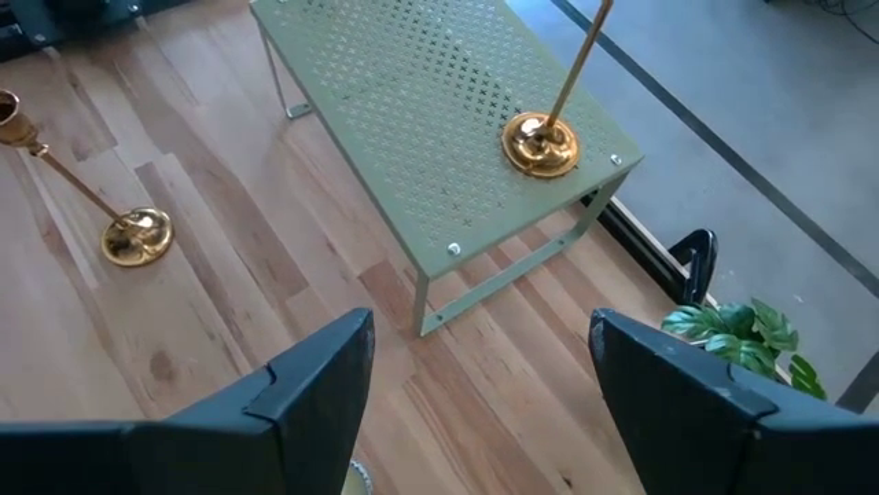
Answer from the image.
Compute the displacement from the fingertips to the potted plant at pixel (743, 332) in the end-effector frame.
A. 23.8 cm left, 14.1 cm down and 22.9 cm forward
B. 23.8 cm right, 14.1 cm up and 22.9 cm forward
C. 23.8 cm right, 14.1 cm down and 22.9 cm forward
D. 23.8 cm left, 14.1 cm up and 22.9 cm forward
C
